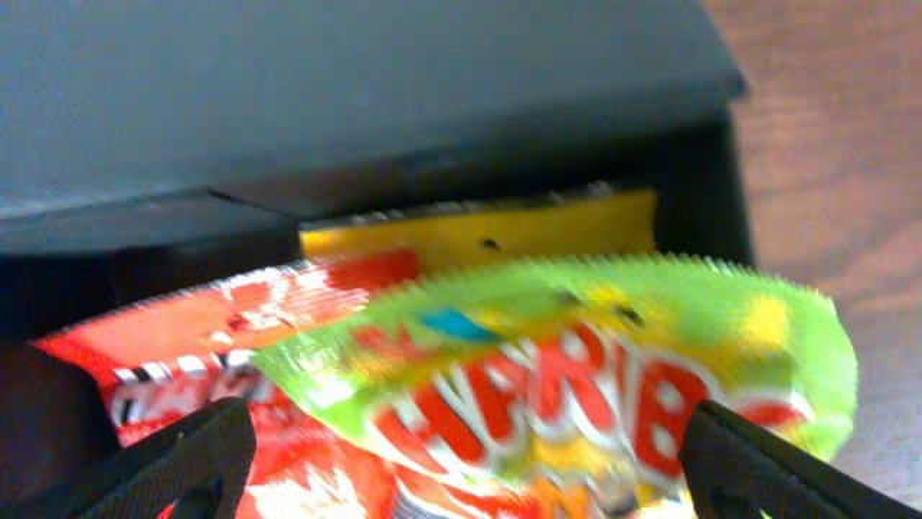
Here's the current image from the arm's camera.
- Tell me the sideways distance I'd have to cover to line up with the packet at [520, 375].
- right by 13mm
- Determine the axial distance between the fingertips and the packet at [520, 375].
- 8mm
